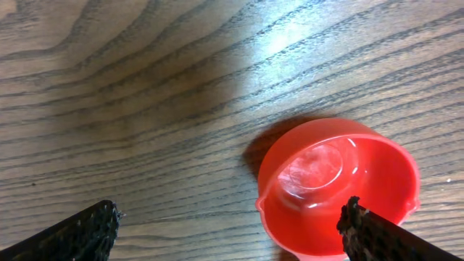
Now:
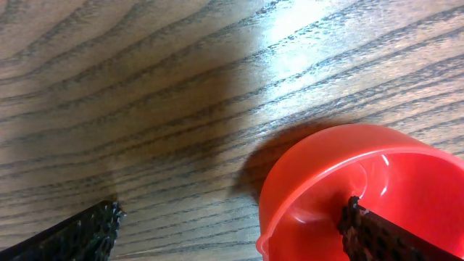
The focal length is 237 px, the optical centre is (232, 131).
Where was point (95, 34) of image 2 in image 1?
[135, 49]
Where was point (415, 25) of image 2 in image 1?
[379, 42]
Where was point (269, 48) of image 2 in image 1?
[266, 59]
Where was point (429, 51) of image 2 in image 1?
[390, 62]
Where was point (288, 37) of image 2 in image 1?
[281, 51]
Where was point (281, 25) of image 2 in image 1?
[276, 42]
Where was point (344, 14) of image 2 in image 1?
[324, 34]
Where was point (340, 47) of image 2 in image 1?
[321, 59]
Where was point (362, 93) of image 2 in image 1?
[339, 94]
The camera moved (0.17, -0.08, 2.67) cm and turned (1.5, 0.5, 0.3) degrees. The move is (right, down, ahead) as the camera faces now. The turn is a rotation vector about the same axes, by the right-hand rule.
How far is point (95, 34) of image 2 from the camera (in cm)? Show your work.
Same point in image 1: (135, 49)
Lens distortion: small
Without the rotation = (135, 49) rotated by (-1.5, -0.5, -0.3) degrees = (133, 56)
Disparity in x = 133 - 95 = 38 px
Pixels from centre = 133 - 232 = -99 px
Depth = (focal length · move right - pixels from centre · move ahead) / disparity = (237 · 0.17 - (-99) · 2.67) / 38 = (40.29 - (-264.33)) / 38 = 304.62 / 38 = 8.0 cm
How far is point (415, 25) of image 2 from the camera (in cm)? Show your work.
Same point in image 1: (379, 42)
Lens distortion: small
Without the rotation = (379, 42) rotated by (-1.5, -0.5, -0.3) degrees = (374, 49)
Disparity in x = 374 - 415 = -41 px
Pixels from centre = 374 - 232 = 142 px
Depth = (focal length · move right - pixels from centre · move ahead) / disparity = (237 · 0.17 - 142 · 2.67) / (-41) = (40.29 - 379.14) / (-41) = -338.85 / (-41) = 8.3 cm
